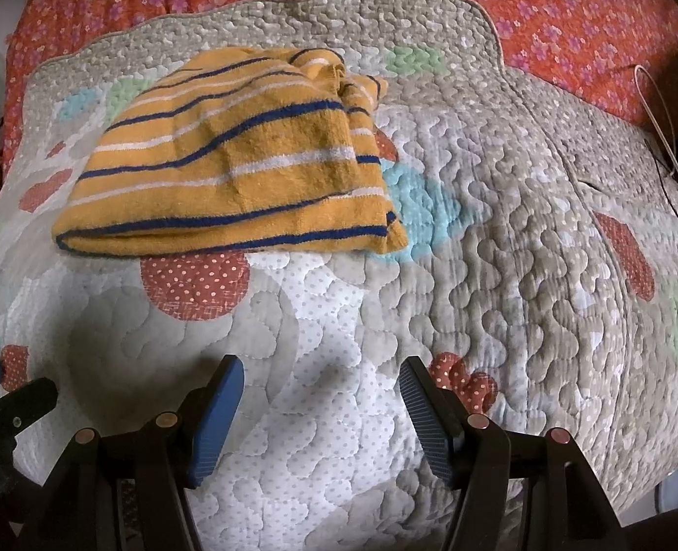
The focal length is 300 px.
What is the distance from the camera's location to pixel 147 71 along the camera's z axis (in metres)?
0.296

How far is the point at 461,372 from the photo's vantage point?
0.482 ft

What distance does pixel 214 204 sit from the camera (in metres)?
0.113

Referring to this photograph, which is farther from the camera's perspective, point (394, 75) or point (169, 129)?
point (394, 75)

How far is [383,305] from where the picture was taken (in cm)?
16.7

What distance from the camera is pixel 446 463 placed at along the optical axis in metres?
0.064

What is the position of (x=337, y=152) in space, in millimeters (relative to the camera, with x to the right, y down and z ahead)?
(0, -45, 104)

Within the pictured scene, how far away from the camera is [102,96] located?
0.298 m

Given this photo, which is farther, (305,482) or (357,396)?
(357,396)

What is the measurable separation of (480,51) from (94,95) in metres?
0.585

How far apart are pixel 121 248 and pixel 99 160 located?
63 mm

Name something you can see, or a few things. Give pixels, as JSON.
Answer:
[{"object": "white cable", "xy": [669, 139]}]

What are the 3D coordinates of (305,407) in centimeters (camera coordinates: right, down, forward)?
(-1.5, 6.1, 12.9)

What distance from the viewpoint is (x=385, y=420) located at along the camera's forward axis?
14.1 centimetres

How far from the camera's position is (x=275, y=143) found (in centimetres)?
10.8

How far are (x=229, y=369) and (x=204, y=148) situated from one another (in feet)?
0.334

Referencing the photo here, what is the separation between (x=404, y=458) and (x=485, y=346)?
0.074 metres

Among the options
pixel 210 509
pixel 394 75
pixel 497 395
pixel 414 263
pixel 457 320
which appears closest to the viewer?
pixel 210 509
